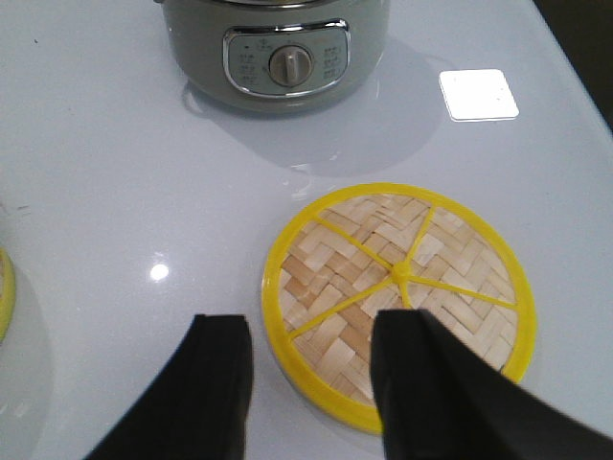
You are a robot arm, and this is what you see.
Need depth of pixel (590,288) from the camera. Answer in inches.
16.3 inches.
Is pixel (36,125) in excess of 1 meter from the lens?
Nope.
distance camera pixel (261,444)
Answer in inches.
13.4 inches.
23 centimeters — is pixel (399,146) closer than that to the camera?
Nope.
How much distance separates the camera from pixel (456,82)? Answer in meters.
0.565 meters.
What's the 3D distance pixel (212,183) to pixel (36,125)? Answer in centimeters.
21.5 centimeters.
